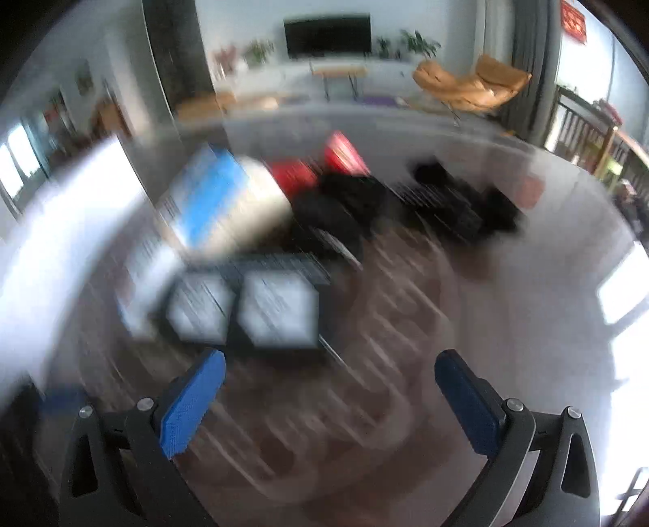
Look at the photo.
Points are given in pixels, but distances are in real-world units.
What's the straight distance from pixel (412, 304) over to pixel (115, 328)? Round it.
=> 8 in
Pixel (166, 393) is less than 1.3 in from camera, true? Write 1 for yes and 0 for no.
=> 0
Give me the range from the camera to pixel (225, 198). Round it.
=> 6 in
